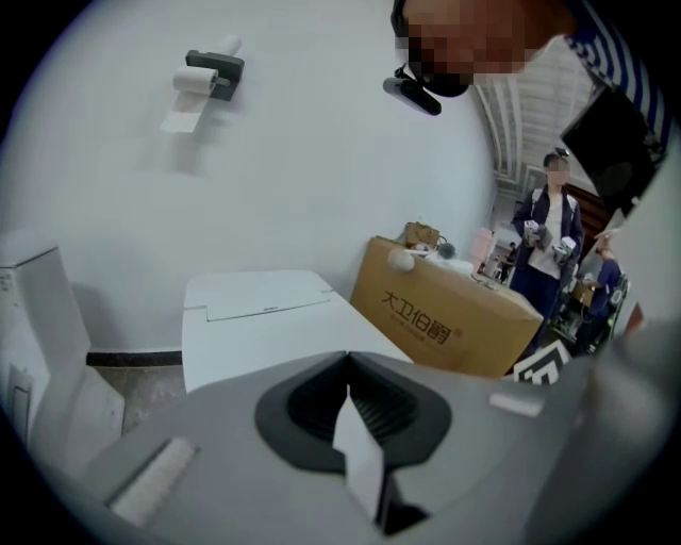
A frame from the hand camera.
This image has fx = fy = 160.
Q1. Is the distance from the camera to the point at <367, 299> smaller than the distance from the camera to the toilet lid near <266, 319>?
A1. No

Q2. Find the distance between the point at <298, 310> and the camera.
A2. It's 374 millimetres away.

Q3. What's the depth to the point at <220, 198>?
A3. Close to 410 millimetres.

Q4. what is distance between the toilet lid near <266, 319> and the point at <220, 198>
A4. roughly 417 millimetres

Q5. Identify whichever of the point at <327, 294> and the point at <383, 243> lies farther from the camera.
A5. Looks like the point at <383, 243>.

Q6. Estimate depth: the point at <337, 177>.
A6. 616 millimetres from the camera.

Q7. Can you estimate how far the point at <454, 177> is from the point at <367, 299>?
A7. Close to 1433 millimetres.

